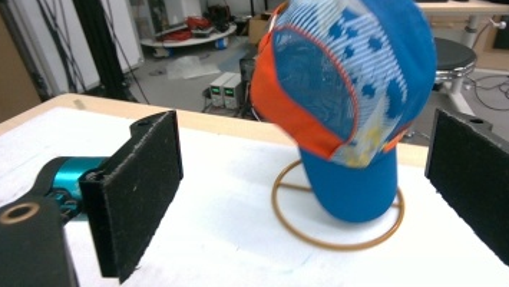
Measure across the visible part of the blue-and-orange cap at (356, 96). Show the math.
Real size ≈ 14.3 cm
Opposite edges: (255, 62), (416, 117)
Apparent size = √((416 − 255)² + (117 − 62)²) = 170 px
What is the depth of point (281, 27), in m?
0.249
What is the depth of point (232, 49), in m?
2.881
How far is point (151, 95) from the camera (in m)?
2.176
